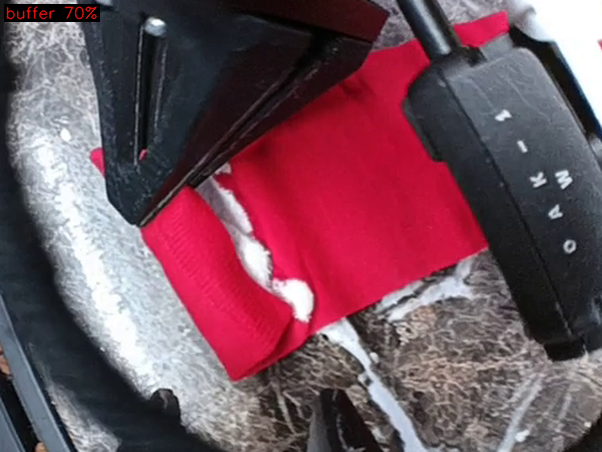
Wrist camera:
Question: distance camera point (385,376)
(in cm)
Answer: The camera is 14 cm from point (385,376).

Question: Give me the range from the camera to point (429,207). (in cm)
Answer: The depth is 14 cm.

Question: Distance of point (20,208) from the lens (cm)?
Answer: 14 cm from the camera.

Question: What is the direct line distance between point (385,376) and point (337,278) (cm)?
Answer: approx 3 cm

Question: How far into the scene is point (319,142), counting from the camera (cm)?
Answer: I'd estimate 14 cm.

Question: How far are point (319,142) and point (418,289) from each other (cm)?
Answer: Around 6 cm, point to point.

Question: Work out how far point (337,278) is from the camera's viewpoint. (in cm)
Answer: 14 cm from the camera.

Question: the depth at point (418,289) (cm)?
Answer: Its depth is about 14 cm.

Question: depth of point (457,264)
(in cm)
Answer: 15 cm.

